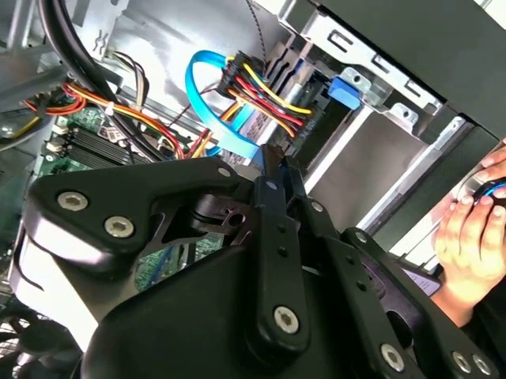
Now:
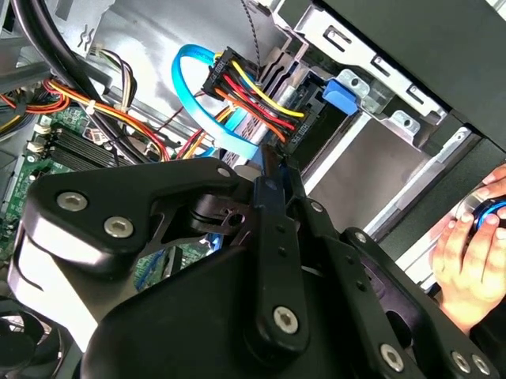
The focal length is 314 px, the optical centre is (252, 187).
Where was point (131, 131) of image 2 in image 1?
[144, 128]
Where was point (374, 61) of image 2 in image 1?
[374, 59]
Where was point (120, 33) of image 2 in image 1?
[130, 34]
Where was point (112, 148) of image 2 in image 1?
[127, 145]
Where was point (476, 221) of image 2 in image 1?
[475, 203]
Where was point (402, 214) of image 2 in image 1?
[404, 198]
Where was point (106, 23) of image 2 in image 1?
[117, 26]
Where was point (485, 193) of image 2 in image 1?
[485, 175]
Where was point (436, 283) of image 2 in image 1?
[438, 264]
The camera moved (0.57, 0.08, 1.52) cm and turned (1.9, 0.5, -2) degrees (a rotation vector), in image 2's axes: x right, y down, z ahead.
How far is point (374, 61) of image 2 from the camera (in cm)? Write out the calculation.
Same point in image 1: (374, 59)
Lens distortion: small
With the camera's turn undone = (374, 59) rotated by (-1.9, -0.5, 2) degrees = (373, 76)
Disparity in y = 76 - 61 = 15 px
Pixels from centre = 76 - 187 = -111 px
Depth = (focal length * move down - pixels from centre * move ahead) / disparity = (314 * 0.08 - (-111) * 1.52) / 15 = (25.12 - (-168.72)) / 15 = 193.84 / 15 = 12.9 cm
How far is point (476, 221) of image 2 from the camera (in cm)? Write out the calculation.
Same point in image 1: (475, 203)
Lens distortion: small
With the camera's turn undone = (475, 203) rotated by (-1.9, -0.5, 2) degrees = (471, 221)
Disparity in x = 471 - 476 = -5 px, too small to triangulate
Depth by eye ≈ 36.2 cm
